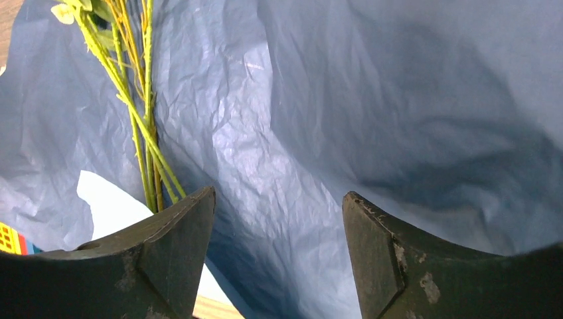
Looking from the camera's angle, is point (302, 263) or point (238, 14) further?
point (302, 263)

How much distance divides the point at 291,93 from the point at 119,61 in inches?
8.13

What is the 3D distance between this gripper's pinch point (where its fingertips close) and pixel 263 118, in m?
0.106

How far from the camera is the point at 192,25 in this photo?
0.845 ft

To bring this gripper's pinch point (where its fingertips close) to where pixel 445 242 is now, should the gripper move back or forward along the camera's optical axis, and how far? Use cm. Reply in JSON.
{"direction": "back", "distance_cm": 7.2}

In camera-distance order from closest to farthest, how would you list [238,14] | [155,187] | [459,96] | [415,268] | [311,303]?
[415,268]
[459,96]
[238,14]
[311,303]
[155,187]

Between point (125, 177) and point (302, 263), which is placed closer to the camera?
point (302, 263)

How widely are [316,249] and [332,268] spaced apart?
0.021m

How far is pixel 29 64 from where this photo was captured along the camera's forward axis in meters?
0.367

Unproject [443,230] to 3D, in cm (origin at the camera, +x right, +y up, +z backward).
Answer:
(10.2, -4.5, -18.1)

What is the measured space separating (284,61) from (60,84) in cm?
31.5

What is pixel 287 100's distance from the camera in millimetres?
220

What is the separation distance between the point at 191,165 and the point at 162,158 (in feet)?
0.108

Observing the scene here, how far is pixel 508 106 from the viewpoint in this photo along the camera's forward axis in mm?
141

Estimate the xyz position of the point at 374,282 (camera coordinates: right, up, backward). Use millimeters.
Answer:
(31, -42, -97)

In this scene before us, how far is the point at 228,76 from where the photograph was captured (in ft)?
0.808

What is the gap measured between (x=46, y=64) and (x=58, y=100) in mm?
47

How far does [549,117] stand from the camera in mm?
134

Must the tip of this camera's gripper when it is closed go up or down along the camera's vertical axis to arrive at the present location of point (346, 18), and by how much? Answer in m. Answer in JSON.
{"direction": "up", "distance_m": 0.102}

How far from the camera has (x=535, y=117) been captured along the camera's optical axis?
0.137 meters

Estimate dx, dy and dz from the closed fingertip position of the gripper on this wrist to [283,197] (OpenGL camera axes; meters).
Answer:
(0.004, -0.017, -0.112)

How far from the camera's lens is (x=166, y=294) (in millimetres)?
87

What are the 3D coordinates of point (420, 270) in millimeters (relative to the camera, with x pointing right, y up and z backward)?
(31, -25, -65)

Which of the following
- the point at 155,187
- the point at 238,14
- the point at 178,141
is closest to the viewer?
the point at 238,14

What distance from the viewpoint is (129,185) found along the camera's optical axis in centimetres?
34.4

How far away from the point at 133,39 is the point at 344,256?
0.291 m

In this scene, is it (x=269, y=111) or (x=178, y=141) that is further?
(x=178, y=141)
